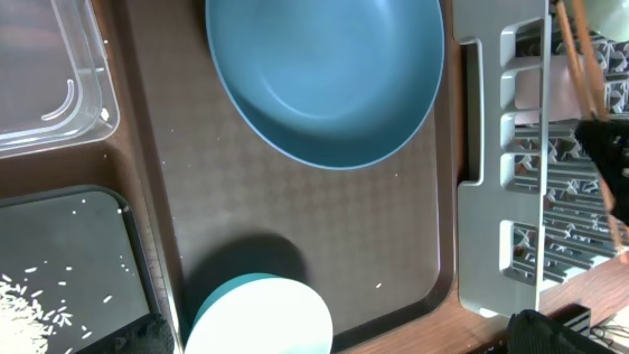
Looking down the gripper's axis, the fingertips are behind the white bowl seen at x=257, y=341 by 17.3 cm.
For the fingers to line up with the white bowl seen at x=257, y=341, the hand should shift 7.3 cm left.
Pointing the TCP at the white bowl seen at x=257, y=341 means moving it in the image down.
